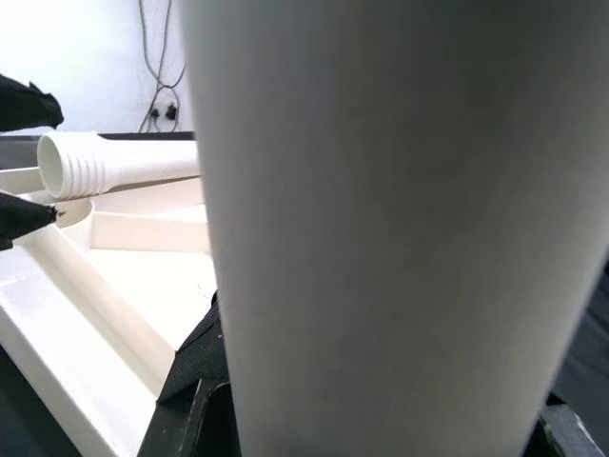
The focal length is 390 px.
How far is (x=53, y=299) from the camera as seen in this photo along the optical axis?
246mm

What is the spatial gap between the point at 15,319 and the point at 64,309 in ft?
0.081

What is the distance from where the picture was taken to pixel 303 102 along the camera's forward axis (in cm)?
4.4

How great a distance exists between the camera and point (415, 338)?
5.0cm

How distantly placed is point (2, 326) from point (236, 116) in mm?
244

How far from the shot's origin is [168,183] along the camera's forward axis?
1.218ft

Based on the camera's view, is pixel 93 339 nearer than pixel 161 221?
Yes

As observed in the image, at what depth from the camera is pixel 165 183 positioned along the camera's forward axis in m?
0.369

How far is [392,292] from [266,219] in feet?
0.060

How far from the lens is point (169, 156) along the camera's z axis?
1.229 feet

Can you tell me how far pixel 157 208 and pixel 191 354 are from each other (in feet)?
1.064

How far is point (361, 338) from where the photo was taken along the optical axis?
51 mm

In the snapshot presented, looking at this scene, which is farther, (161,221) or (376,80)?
(161,221)

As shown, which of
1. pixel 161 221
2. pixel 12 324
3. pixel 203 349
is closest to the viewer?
pixel 203 349

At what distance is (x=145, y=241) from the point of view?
0.329 m

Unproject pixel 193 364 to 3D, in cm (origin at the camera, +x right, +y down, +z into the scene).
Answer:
(-2.0, 2.5, 6.9)

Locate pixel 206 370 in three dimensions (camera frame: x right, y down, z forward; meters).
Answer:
(-0.017, 0.025, 0.067)

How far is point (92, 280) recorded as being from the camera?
0.865 feet

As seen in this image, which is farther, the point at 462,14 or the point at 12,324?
the point at 12,324

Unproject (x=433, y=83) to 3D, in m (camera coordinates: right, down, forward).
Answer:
(0.014, -0.015, 0.041)

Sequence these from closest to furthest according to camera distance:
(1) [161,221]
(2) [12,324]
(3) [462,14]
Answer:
1. (3) [462,14]
2. (2) [12,324]
3. (1) [161,221]

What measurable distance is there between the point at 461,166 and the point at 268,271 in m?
0.027
